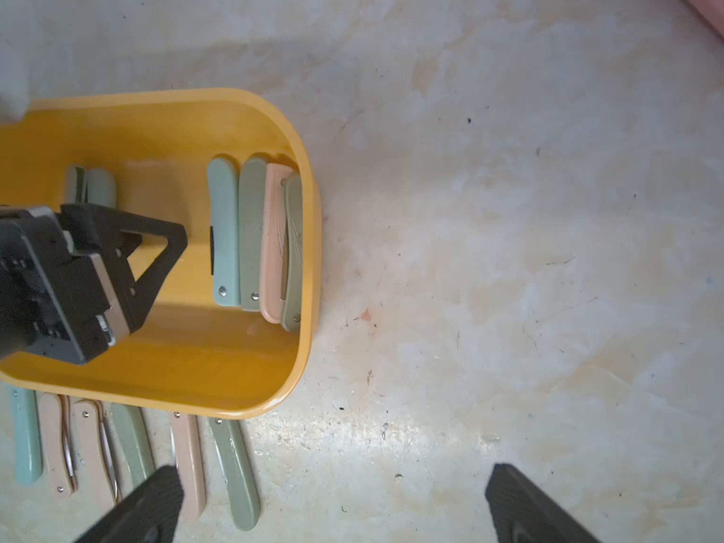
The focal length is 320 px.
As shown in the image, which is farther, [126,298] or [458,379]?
[458,379]

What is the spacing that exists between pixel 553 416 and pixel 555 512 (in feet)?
0.54

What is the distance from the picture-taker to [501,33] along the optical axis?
0.650 ft

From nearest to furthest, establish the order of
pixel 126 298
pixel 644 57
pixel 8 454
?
pixel 126 298
pixel 644 57
pixel 8 454

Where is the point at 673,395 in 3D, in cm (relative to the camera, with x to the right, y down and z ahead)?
(18.5, 7.0, 20.2)

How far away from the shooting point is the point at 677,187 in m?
0.19

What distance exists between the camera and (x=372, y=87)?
21.0cm

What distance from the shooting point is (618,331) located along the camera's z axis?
0.667 ft

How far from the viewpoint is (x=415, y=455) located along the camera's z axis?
0.741ft

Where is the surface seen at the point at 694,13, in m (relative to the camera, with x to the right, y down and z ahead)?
(0.172, -0.125, 0.185)

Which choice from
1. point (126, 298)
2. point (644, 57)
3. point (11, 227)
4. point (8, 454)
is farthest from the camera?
point (8, 454)

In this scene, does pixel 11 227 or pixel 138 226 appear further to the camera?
pixel 138 226

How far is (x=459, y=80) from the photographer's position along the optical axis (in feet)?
0.67

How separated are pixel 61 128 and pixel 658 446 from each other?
41.1 centimetres

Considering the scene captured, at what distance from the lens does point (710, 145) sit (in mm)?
190

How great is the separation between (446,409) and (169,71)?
0.30 metres

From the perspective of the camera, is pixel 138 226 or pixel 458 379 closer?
pixel 138 226

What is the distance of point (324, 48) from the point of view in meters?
0.21

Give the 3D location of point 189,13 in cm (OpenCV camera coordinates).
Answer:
(-12.3, -17.0, 22.2)

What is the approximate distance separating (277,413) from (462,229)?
18.3cm

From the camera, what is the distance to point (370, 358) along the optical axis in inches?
8.84

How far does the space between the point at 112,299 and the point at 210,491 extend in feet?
0.62

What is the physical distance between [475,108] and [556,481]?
23.0 cm
